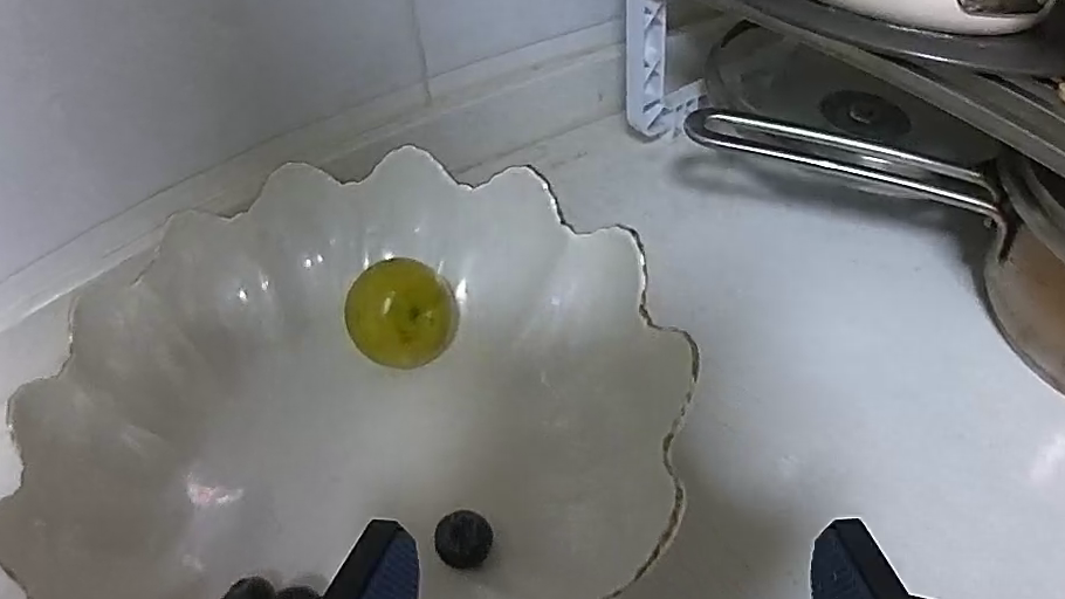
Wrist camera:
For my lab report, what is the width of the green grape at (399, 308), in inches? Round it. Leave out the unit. 2
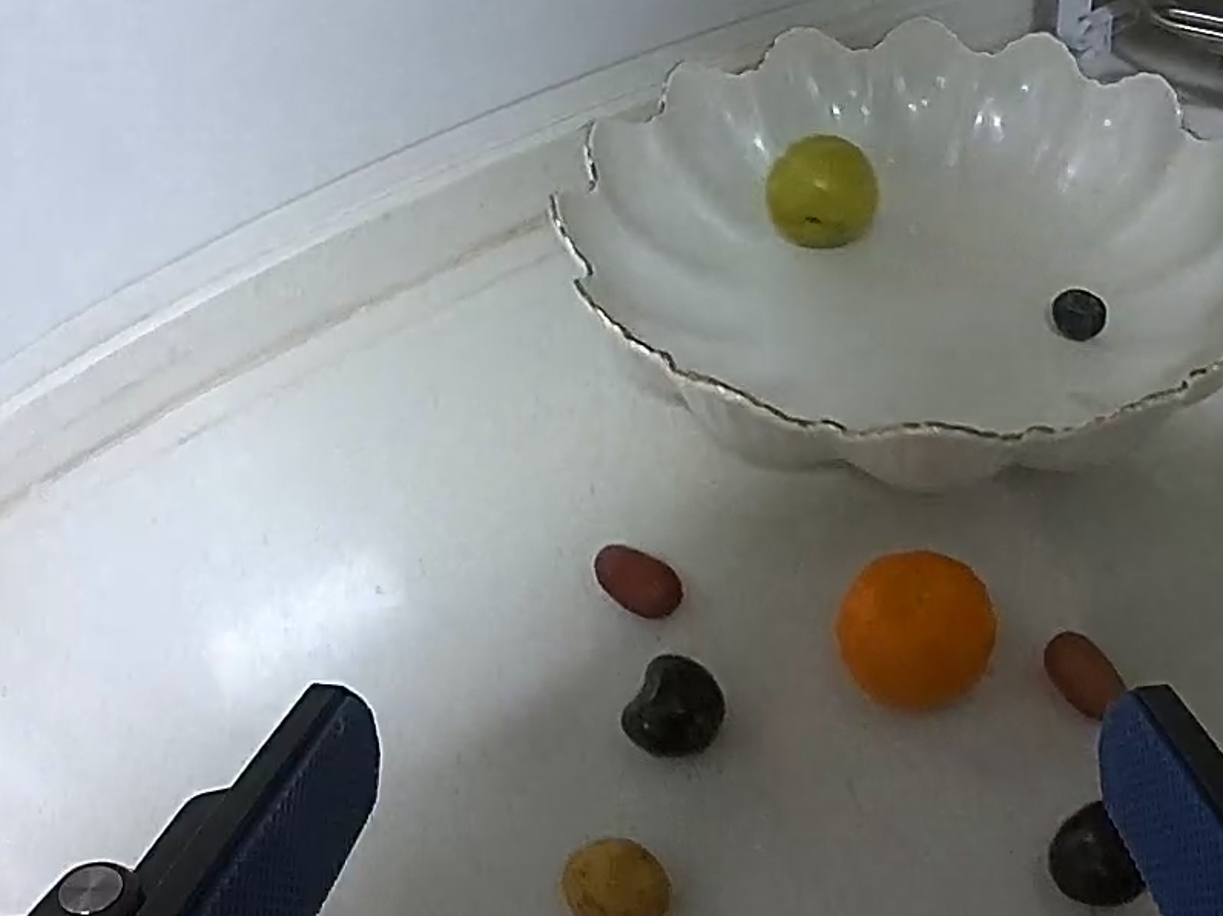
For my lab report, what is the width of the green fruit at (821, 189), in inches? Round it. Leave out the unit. 2
